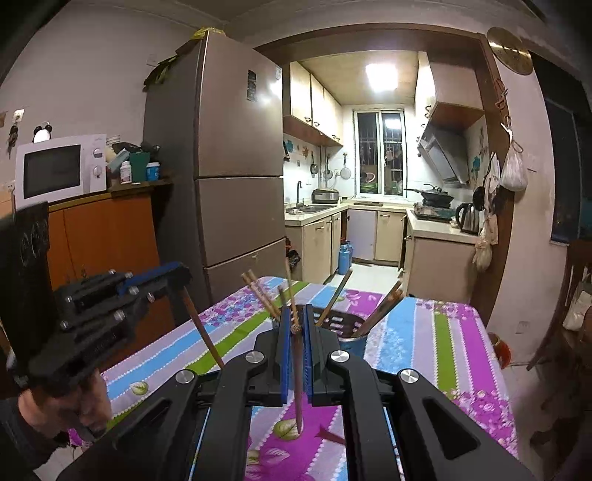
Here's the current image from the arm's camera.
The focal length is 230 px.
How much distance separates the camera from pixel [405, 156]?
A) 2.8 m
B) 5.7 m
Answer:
A) 2.8 m
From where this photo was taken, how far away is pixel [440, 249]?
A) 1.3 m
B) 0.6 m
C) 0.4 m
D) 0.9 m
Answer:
A) 1.3 m
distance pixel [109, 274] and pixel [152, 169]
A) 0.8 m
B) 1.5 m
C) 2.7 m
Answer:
A) 0.8 m
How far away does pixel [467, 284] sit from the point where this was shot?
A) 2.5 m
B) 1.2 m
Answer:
B) 1.2 m
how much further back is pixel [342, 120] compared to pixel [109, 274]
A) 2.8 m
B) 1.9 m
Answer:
A) 2.8 m
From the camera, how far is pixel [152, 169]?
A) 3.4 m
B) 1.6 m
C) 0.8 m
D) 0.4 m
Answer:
C) 0.8 m
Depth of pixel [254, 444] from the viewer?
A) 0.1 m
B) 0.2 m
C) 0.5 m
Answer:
B) 0.2 m
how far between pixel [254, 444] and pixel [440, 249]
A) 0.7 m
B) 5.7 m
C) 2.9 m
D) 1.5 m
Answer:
D) 1.5 m
